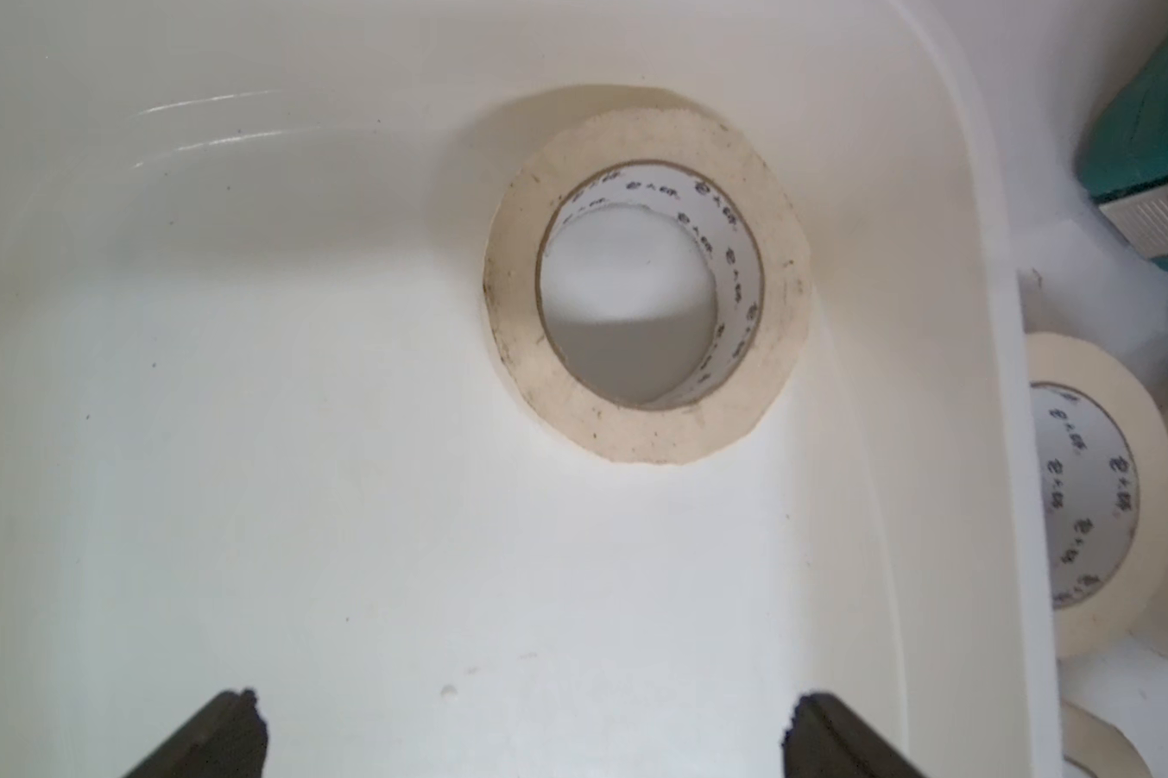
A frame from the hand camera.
Prompt: Does the masking-tape roll at (665, 162) fit in 200 millimeters of space side to side? Write 1 for yes and 0 for no.
Response: 1

Prompt: i need the depth for the masking-tape roll at (665, 162)
No need to be exact.
Response: 200 millimeters

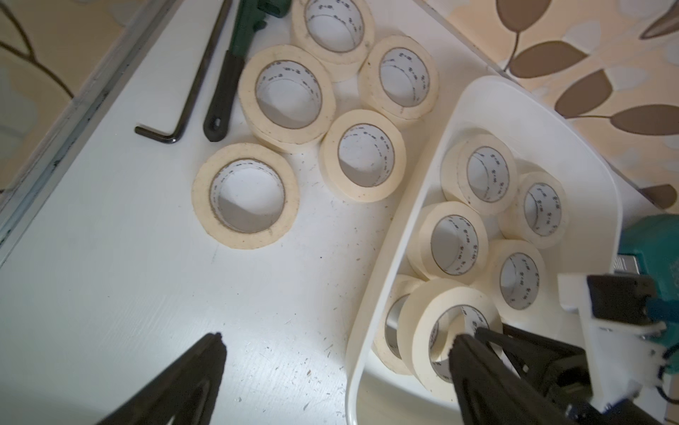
Prompt: Does the roll at (361, 155) fit in 200 millimeters of space side to side? Write 1 for yes and 0 for no.
Response: 1

Prompt: i need the depth for the roll at (361, 155)
No need to be exact.
Response: 349 millimeters

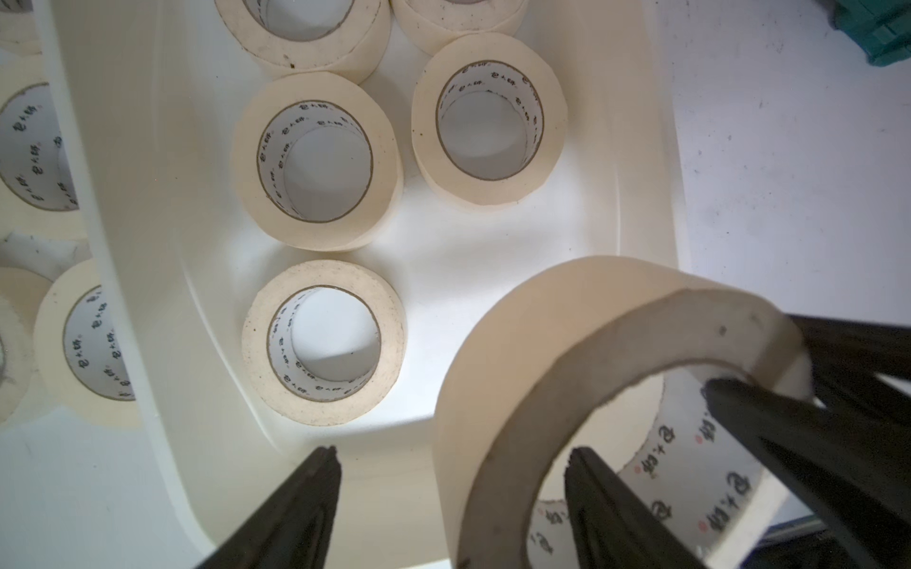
Prompt: Does the cream masking-tape roll at (314, 155) fit in 60 millimeters of space side to side? Write 1 for yes and 0 for no.
Response: 0

Prompt: i need the depth for the cream masking-tape roll at (314, 155)
No need to be exact.
Response: 258 millimeters

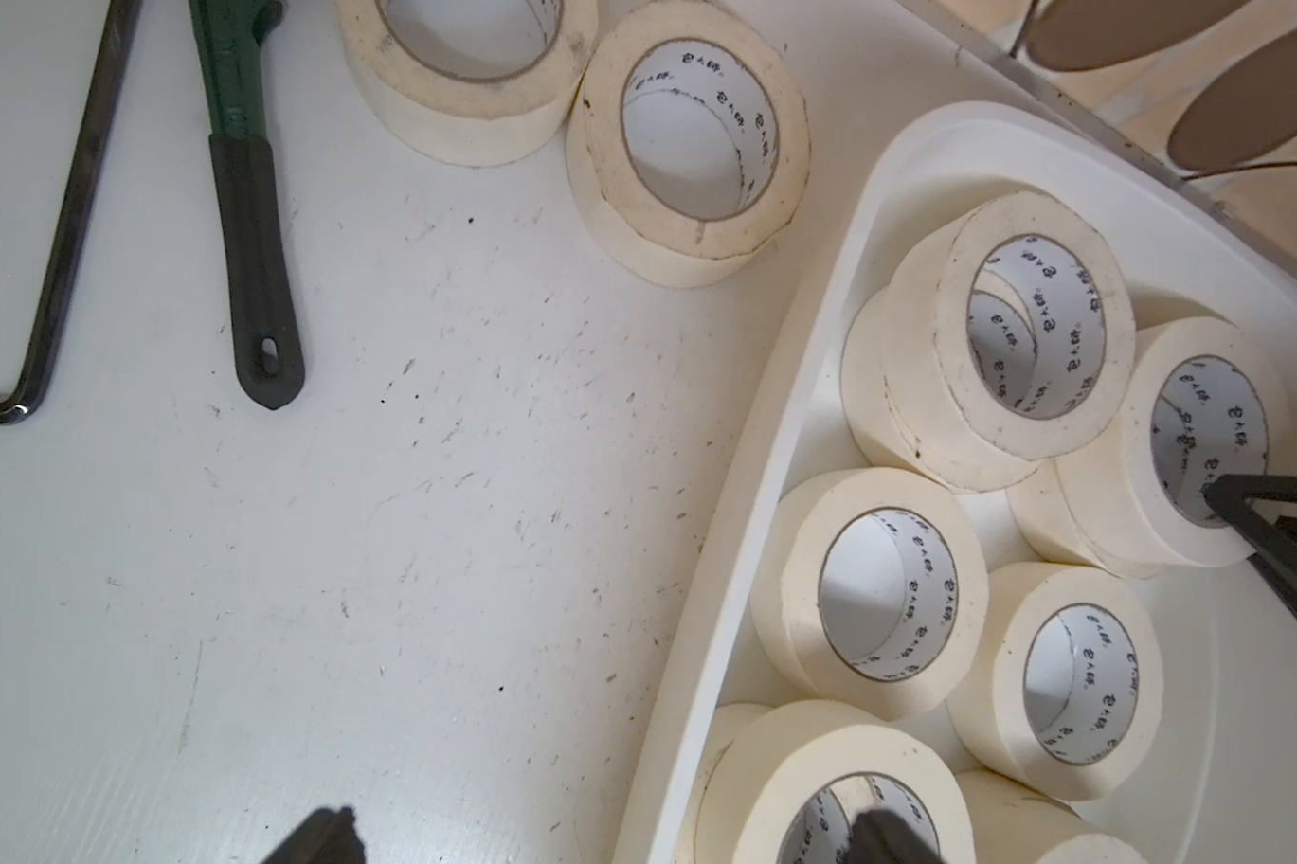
Prompt: i need the depth for the cream masking-tape roll at (687, 143)
No need to be exact.
Response: 332 millimeters

